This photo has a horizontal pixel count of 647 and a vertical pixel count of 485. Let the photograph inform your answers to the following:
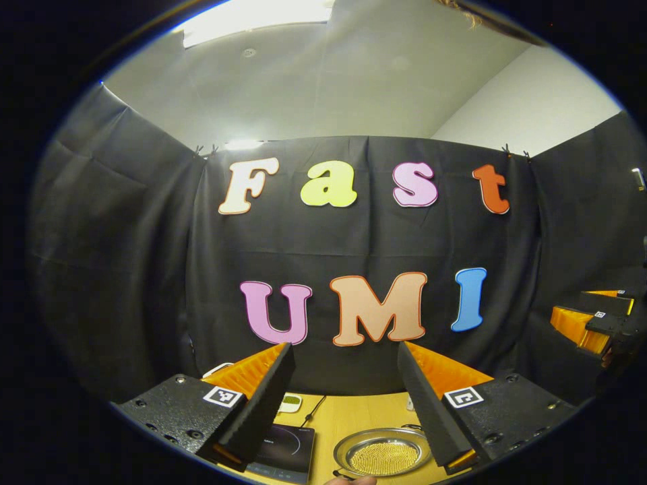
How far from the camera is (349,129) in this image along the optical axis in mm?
2074

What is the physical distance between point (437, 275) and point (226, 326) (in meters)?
0.882

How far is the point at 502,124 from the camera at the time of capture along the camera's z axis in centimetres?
74.1

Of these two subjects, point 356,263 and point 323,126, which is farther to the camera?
point 323,126

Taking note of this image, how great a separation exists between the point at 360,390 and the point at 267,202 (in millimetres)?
956

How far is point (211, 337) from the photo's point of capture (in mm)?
803

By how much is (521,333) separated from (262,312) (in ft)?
3.688

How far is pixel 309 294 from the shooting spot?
0.746 m

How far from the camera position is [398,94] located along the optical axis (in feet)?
4.627

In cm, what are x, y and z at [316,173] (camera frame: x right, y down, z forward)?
(-3.3, -31.3, 82.3)

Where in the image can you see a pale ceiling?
(348, 81)

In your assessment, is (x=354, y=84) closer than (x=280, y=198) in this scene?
No

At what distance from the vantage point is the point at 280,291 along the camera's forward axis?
77.2 centimetres

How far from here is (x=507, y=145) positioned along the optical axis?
685 millimetres

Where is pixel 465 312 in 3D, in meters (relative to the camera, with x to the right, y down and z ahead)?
(0.525, 0.300, 0.641)

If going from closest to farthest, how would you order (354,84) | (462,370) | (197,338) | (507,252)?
1. (462,370)
2. (507,252)
3. (197,338)
4. (354,84)

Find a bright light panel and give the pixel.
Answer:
(254, 13)

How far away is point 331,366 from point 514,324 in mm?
800

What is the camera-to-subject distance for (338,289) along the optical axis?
724 mm
